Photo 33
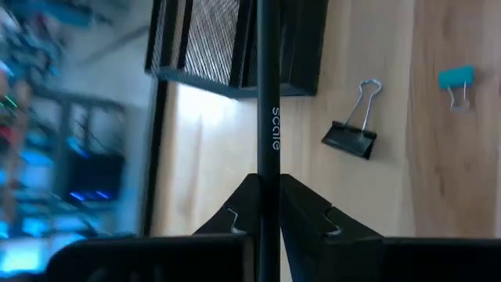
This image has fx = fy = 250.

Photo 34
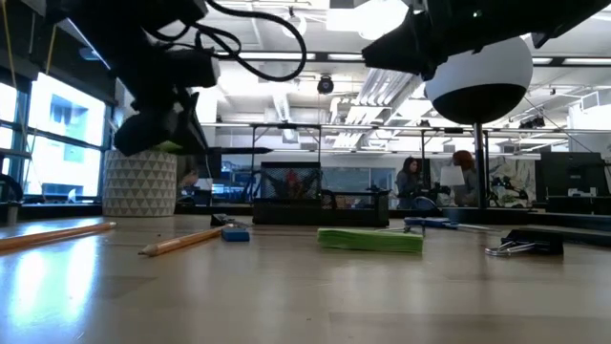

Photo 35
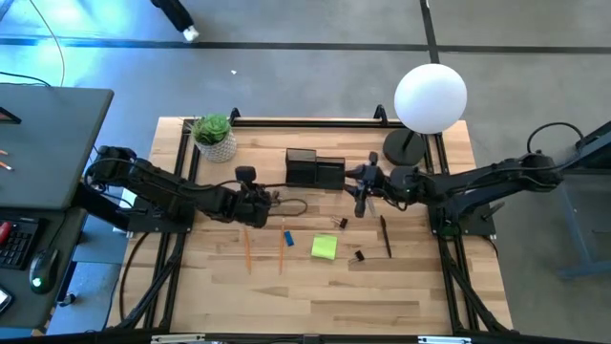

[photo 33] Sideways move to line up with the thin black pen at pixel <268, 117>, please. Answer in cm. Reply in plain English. Compared with the fingertips, the thin black pen at pixel <268, 117> sits off to the side by 0.4 centimeters left.
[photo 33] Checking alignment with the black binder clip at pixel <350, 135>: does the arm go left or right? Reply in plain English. With the gripper as reference, the black binder clip at pixel <350, 135> sits to the right.
